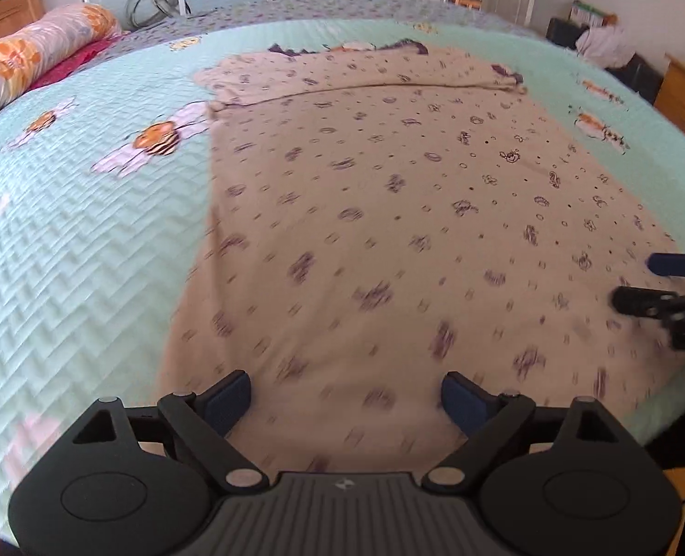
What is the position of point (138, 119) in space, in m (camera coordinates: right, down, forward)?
(-0.250, -0.199, 0.336)

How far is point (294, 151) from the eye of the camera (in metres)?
0.255

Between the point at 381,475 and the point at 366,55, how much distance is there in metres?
0.511

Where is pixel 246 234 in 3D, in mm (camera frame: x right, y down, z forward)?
(-56, -26, 196)

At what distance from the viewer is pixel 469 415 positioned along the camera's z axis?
0.365ft

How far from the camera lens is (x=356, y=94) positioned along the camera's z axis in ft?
1.087

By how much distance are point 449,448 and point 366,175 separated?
0.181 m

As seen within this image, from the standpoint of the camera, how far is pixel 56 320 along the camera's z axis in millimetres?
161

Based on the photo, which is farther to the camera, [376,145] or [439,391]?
[376,145]

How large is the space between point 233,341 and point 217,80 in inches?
14.27

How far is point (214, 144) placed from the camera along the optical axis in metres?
0.268

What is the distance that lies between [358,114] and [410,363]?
0.807 feet

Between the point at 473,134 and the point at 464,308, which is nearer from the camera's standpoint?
the point at 464,308

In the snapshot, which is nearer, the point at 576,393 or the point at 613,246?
the point at 576,393

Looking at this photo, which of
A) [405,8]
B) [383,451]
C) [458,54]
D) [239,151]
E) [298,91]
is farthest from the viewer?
[405,8]

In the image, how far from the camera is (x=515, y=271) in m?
0.183

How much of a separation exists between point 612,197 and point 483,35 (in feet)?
2.437

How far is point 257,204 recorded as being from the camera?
0.214 meters

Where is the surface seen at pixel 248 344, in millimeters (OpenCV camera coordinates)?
(-43, 30, 150)

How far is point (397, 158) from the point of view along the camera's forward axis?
248 mm

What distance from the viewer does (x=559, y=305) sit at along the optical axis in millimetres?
168

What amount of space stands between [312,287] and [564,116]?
1.440 feet

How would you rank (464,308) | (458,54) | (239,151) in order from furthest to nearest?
1. (458,54)
2. (239,151)
3. (464,308)
